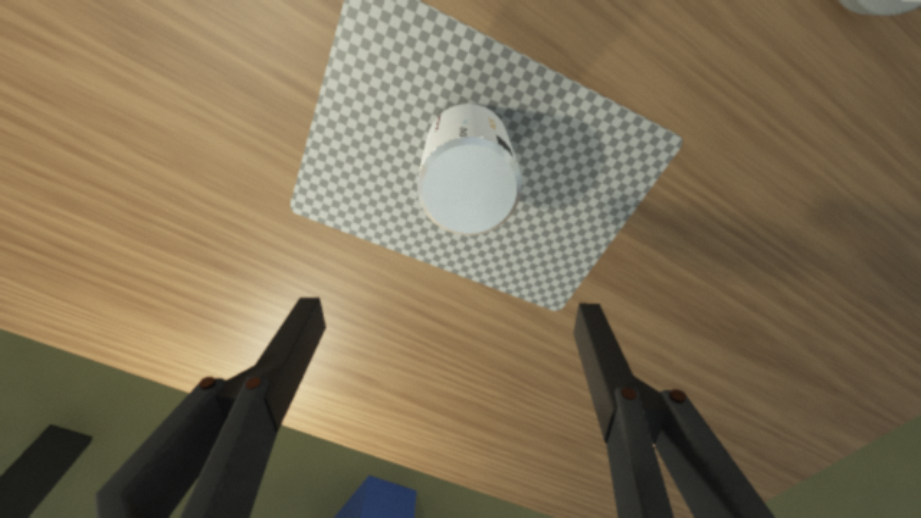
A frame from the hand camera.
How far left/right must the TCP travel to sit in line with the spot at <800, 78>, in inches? My estimate is 11 inches to the right.
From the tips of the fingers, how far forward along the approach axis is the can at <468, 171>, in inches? 5 inches ahead.
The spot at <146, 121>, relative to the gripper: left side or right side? Left.
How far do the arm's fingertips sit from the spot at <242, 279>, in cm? roughly 37 centimetres
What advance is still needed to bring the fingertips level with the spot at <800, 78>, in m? Estimated 0.25 metres.
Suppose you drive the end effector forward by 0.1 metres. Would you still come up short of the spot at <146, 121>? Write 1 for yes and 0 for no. 1
